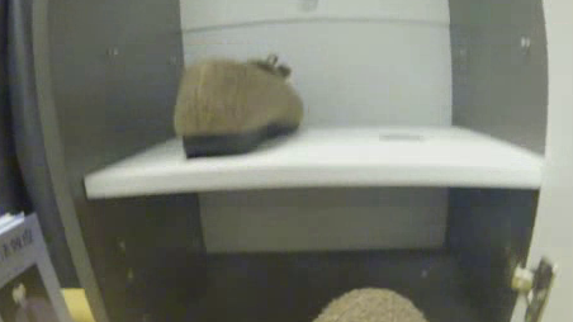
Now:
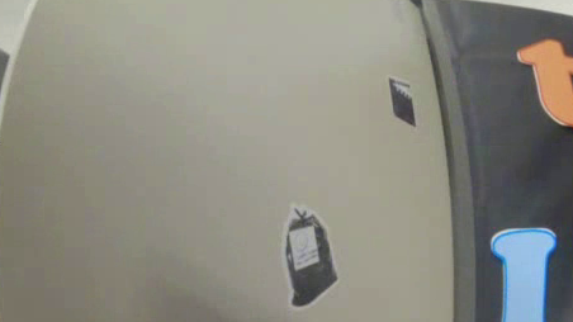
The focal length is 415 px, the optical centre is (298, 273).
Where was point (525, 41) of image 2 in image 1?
out of view
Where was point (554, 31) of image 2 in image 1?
out of view
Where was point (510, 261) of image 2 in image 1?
out of view
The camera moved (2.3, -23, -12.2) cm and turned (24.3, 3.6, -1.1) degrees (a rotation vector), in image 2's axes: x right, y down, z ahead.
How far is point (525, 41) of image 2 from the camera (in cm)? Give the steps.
Match in image 1: out of view, so can't triangulate
Depth ≈ 73.6 cm
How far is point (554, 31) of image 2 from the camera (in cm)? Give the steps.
Match in image 1: out of view, so can't triangulate
Depth ≈ 71.8 cm
